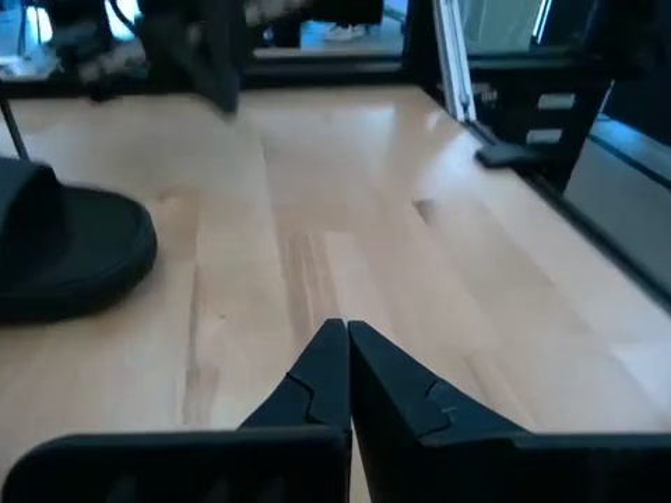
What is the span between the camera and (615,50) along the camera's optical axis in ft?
1.792

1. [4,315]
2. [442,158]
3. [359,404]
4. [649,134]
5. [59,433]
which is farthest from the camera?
[649,134]

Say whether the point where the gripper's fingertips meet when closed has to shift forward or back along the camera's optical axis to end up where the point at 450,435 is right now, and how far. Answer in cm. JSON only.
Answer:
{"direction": "back", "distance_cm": 5.3}

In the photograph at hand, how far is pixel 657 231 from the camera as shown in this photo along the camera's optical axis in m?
1.834

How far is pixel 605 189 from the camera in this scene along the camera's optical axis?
211.4 cm

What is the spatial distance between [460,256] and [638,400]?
10.7 centimetres

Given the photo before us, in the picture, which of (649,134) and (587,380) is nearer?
(587,380)

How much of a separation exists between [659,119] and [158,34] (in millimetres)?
2918

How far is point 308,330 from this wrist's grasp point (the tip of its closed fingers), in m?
0.103

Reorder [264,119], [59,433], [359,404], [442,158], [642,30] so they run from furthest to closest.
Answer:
[642,30] → [264,119] → [442,158] → [59,433] → [359,404]

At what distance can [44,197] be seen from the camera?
0.752ft

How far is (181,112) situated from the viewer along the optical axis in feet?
1.426

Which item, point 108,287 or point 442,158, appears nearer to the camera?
point 108,287

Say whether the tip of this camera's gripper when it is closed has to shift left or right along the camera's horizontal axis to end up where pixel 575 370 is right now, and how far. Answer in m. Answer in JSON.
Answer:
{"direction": "right", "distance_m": 0.100}

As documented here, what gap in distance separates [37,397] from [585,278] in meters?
0.270

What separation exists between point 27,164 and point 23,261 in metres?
0.060

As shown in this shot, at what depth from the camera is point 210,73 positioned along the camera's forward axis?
0.297m

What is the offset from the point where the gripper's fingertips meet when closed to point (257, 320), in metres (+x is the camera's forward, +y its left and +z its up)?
(0.104, 0.040, -0.013)

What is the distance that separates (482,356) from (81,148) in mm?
341

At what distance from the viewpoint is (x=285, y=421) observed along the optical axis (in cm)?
6.0

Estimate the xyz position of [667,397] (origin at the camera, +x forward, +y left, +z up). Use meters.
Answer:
(0.191, -0.135, -0.059)

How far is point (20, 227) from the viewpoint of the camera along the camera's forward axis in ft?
0.683

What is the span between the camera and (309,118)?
1.416ft

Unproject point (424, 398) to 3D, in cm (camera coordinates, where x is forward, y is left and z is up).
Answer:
(6.7, -1.3, -2.2)

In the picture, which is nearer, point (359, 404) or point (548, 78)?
point (359, 404)

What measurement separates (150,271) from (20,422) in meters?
0.095

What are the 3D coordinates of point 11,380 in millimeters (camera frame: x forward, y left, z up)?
(178, 135, -54)
